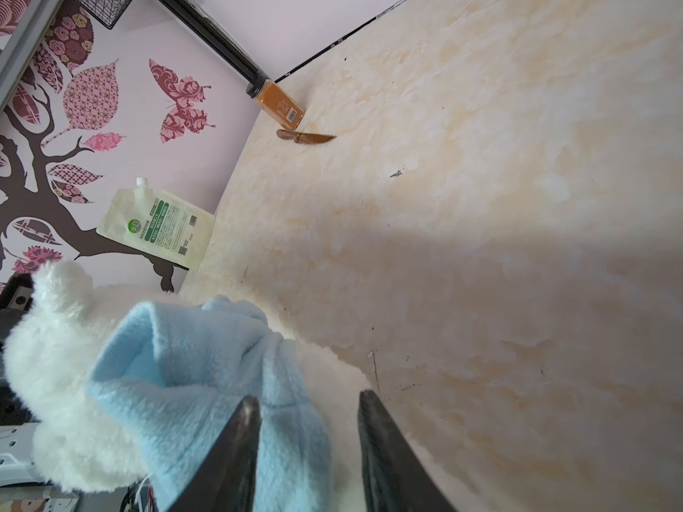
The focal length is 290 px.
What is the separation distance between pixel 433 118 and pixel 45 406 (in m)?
0.38

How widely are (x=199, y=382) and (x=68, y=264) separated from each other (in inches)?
4.40

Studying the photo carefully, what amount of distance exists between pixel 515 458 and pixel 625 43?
0.27 m

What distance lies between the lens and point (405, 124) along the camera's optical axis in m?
0.34

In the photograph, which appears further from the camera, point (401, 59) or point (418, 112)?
point (401, 59)

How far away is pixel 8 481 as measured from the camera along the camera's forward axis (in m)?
0.33

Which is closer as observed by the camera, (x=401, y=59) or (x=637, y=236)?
(x=637, y=236)

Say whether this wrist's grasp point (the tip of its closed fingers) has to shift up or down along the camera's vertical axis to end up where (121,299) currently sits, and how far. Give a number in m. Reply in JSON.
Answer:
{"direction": "up", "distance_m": 0.022}

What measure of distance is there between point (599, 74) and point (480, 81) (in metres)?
0.09

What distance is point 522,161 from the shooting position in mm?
241

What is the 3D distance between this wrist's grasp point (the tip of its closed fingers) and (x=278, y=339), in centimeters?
5.4

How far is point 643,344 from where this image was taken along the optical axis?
0.555 ft

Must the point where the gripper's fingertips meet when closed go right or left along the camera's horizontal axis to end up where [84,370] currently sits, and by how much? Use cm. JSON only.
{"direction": "left", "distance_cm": 12.0}

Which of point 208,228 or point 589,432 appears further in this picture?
point 208,228

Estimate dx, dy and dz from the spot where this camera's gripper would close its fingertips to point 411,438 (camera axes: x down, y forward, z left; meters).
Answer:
(0.073, 0.119, -0.060)

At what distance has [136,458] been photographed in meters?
0.14

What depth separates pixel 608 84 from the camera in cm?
22.1

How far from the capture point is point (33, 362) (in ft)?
0.44

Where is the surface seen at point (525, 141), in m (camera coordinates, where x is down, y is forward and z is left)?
(-0.086, 0.245, -0.144)

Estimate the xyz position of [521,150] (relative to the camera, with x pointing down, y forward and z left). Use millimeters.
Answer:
(-79, 244, -140)

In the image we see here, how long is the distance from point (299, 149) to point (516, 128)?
34.5 centimetres

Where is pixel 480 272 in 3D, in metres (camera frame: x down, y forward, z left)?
(0.010, 0.231, -0.102)

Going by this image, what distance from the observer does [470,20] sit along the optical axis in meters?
0.34

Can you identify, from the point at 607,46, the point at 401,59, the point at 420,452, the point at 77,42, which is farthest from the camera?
the point at 77,42

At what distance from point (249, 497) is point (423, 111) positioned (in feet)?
1.15

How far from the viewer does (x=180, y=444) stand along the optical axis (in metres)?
0.10

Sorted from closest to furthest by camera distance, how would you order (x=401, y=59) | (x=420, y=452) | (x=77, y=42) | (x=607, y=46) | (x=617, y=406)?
(x=617, y=406), (x=420, y=452), (x=607, y=46), (x=401, y=59), (x=77, y=42)
